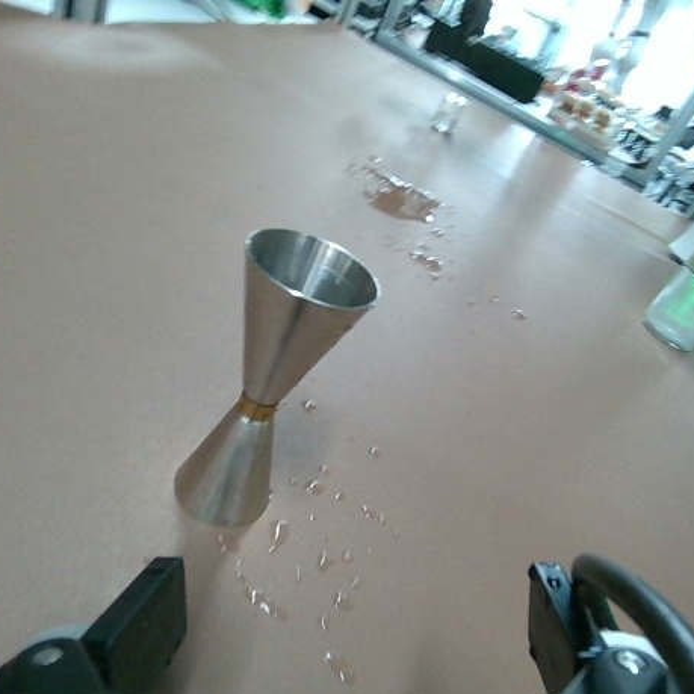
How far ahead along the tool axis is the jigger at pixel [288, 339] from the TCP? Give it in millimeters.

Approximately 34 millimeters.

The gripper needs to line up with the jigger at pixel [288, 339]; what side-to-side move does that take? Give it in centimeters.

Left 2.5 centimeters.

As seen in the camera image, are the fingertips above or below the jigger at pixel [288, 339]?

Below.

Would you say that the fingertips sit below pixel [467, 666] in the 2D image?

No.

